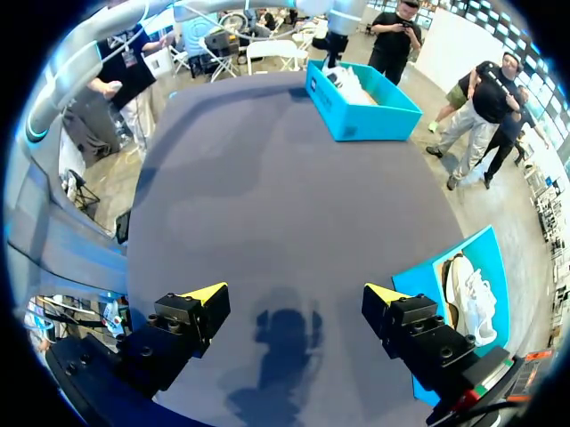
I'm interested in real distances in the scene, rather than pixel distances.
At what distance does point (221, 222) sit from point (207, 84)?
2.597 feet

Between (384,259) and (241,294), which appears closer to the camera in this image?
(241,294)

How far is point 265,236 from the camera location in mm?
394

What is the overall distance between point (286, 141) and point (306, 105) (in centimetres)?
22.6

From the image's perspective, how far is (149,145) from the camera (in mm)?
495

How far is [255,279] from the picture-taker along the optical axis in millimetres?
356

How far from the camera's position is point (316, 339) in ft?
1.029

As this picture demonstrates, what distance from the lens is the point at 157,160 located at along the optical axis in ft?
1.527

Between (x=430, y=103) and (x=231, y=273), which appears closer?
(x=231, y=273)

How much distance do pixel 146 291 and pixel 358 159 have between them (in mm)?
663

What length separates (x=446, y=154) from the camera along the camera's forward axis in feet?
5.820

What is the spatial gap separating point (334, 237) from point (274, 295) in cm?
17.8

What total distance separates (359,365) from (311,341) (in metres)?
0.125

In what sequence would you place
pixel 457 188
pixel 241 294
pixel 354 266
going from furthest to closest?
pixel 457 188 > pixel 354 266 > pixel 241 294

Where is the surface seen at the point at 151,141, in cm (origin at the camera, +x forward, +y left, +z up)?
(50.3, 54.5, 28.9)

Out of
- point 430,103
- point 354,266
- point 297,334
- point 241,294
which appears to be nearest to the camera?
point 297,334

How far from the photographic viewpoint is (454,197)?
1492mm

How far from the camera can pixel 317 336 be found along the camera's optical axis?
316 millimetres

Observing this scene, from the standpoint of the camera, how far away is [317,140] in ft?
1.715

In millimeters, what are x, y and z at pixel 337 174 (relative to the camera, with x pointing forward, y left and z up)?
(474, -105, 115)

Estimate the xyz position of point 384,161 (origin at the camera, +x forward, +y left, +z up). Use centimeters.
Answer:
(51.0, -26.7, 17.5)

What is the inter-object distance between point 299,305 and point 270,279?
3.08 inches

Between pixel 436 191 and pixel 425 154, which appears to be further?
pixel 425 154
